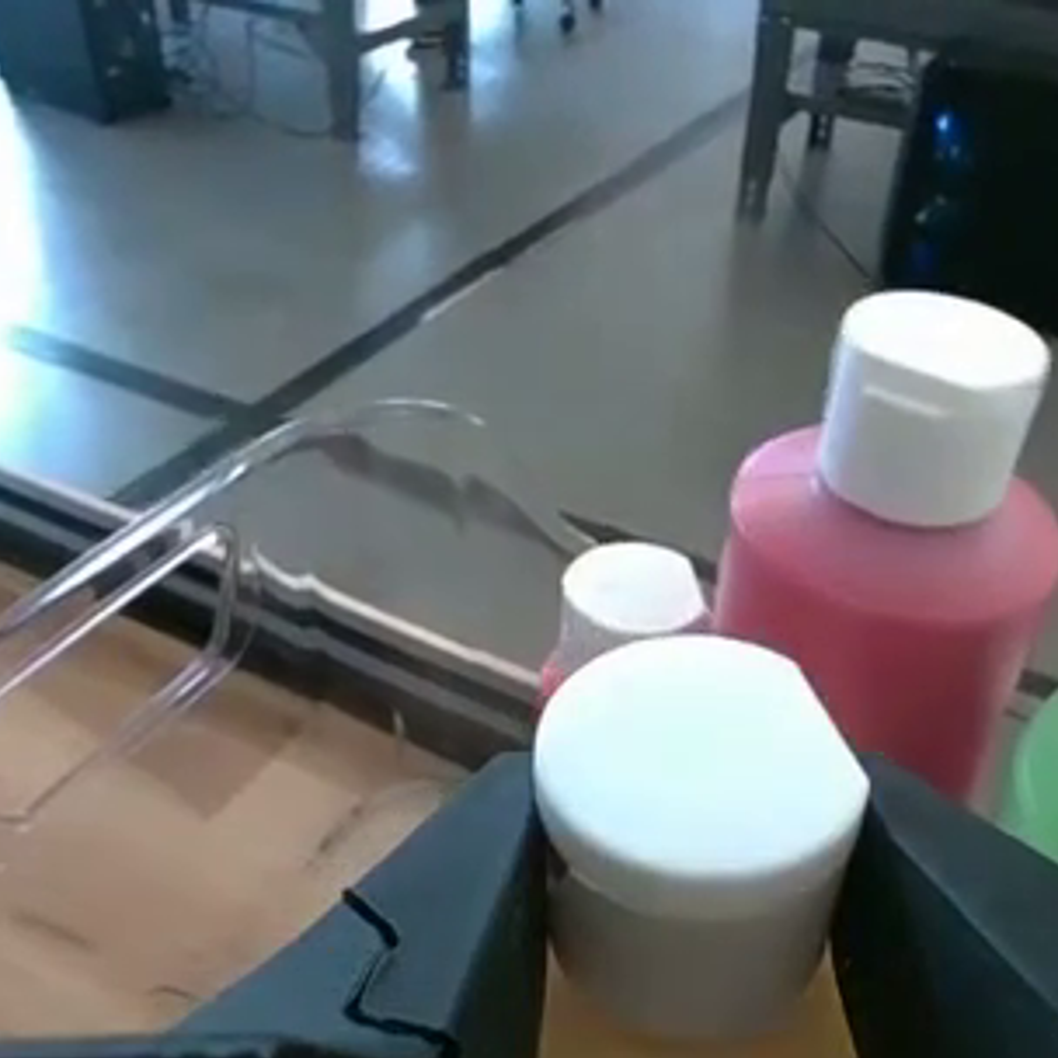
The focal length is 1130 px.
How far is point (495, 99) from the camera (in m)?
3.365
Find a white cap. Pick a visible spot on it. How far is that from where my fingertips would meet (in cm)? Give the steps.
Where the fingertips would meet: at (709, 807), depth ≈ 10.9 cm
White cap: at (941, 363), depth ≈ 14.2 cm
Forward = object depth − fingertip depth = 14.2 − 10.9 = 3.3 cm
Right of the fingertips ≈ 3.3 cm
Down from the fingertips ≈ -5.0 cm
Distance = √(forward² + right² + down²) = √(3.3² + 3.3² + (-5.0)²) = 6.8 cm
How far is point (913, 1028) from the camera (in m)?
0.086
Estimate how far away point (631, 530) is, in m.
1.794
